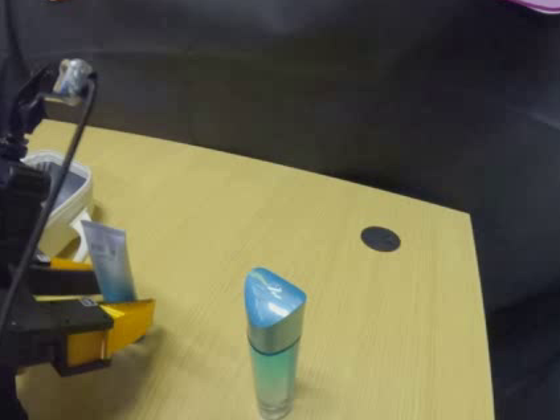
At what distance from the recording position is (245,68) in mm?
693

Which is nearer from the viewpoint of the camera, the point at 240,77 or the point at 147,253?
the point at 147,253

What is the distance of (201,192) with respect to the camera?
0.66 meters

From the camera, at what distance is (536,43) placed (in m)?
0.52

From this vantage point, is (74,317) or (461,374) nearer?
(74,317)

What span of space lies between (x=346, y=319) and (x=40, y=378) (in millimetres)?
328

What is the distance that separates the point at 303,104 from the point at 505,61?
32.1 cm

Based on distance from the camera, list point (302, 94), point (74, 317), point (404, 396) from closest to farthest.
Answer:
point (74, 317), point (404, 396), point (302, 94)

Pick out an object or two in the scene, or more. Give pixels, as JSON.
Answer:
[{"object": "bottle", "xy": [274, 346]}, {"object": "tube", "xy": [109, 256]}]

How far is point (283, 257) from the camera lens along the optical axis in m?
0.54

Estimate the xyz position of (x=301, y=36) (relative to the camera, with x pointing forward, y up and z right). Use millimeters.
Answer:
(633, 308, 19)

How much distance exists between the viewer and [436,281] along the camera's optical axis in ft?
1.69

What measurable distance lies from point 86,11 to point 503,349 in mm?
1201

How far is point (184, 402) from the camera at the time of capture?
0.34 metres

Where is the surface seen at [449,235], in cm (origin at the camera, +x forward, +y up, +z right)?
(61.2, -3.7, 25.1)

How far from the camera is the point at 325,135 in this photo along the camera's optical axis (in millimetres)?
715

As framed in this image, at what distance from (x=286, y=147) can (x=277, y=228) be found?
21.9 cm

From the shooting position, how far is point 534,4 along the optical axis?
18.99 inches
